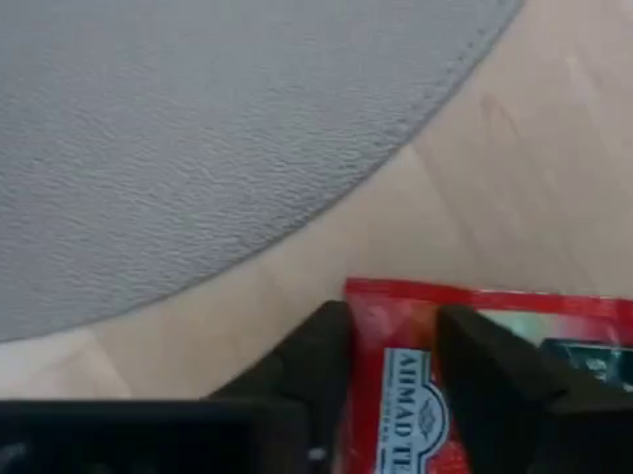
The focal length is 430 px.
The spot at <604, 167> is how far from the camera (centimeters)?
10.1 centimeters
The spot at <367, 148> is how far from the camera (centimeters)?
10.5 centimeters
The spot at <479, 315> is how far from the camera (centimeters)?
8.9 centimeters
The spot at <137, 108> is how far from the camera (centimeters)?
10.9 centimeters
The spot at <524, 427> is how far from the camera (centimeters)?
6.1 centimeters
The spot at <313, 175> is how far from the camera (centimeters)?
10.7 centimeters
